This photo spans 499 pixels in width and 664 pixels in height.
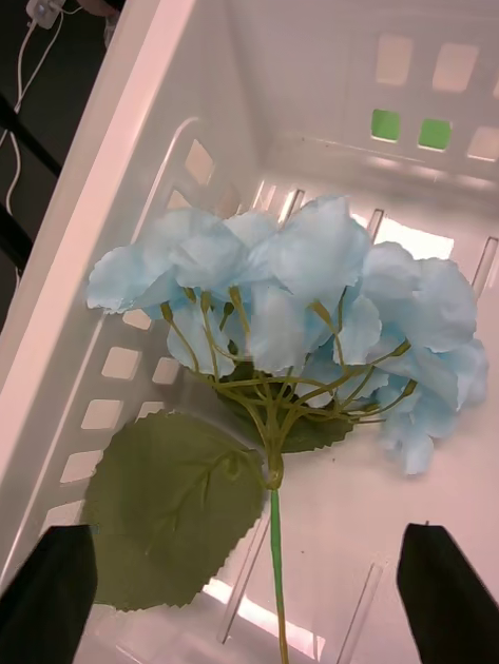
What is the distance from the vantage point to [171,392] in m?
0.235

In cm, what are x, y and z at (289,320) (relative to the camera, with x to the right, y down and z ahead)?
(1.5, -0.4, 15.3)

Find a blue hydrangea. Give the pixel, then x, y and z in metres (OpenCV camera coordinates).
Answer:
(294, 299), at (0.017, -0.012, 0.153)

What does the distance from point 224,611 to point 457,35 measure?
11.36 inches

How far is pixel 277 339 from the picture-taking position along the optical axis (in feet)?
0.493

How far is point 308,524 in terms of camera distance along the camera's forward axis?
0.218 m

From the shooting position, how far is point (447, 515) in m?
0.201

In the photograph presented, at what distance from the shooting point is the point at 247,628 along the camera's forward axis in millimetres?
217

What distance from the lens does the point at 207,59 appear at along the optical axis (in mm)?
180

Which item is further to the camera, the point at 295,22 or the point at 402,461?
the point at 402,461

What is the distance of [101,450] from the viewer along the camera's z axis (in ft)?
0.660

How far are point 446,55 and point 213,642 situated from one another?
301 mm

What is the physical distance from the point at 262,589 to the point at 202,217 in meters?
0.193

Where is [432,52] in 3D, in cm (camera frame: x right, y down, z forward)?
(7.4, -11.4, 16.6)

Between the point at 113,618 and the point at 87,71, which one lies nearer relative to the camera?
the point at 113,618

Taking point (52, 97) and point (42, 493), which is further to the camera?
point (52, 97)

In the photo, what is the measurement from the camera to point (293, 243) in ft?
0.493

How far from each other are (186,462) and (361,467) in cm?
9.1
